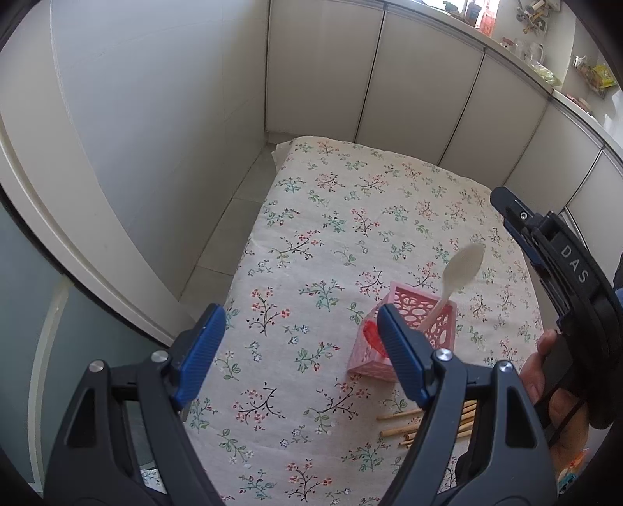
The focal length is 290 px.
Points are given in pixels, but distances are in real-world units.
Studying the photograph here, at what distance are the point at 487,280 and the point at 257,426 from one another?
1.416ft

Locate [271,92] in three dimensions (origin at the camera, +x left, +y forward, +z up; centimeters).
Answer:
(11.6, 81.2, 60.5)

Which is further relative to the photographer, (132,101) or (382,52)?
(382,52)

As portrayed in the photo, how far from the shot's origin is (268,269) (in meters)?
0.31

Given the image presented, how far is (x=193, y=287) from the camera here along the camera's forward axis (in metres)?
0.62

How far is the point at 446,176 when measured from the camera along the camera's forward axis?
19.00 inches

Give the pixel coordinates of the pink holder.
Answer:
[431, 306]

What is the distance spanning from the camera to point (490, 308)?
300mm

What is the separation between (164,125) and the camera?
35.8 cm

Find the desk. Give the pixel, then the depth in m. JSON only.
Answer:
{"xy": [323, 234], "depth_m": 0.360}

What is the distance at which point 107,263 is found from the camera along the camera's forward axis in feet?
0.61

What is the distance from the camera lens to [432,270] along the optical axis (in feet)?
1.12

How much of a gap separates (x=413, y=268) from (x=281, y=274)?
0.656 feet

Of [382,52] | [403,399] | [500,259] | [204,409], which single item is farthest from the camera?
[382,52]

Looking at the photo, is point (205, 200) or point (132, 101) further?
point (205, 200)

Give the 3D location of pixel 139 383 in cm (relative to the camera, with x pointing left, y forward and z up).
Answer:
(4.6, 4.9, -4.0)

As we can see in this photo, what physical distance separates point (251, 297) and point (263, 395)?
0.390 ft

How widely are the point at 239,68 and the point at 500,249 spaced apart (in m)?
0.83

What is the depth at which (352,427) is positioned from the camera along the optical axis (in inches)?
7.98

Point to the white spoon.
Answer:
(460, 276)
